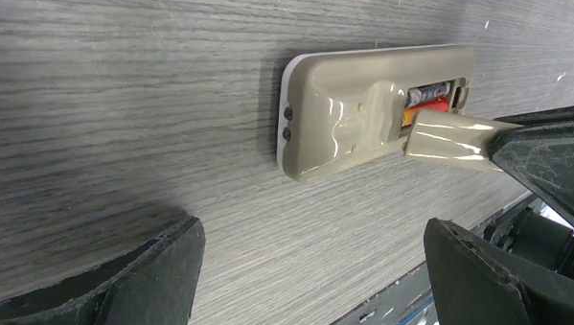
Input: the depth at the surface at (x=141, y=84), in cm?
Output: 12 centimeters.
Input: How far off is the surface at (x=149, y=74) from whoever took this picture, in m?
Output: 0.12 meters.
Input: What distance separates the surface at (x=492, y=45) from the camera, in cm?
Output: 27 centimeters.
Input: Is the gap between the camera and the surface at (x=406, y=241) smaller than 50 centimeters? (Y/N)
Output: Y.
